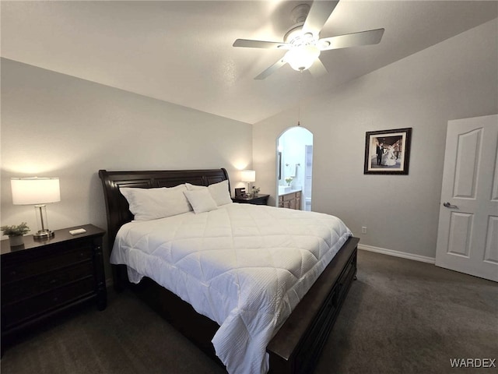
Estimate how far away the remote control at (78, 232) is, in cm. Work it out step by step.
Edges: (69, 233), (86, 230)
Real span across the view ≈ 17.0 cm
Span in pixels = √((86 − 69)² + (233 − 230)²) = 17 px
Focal length ≈ 210 px
Distance from the camera = focal length × real span / span in pixels = 210 × 17.0 / 17 = 210.0 cm
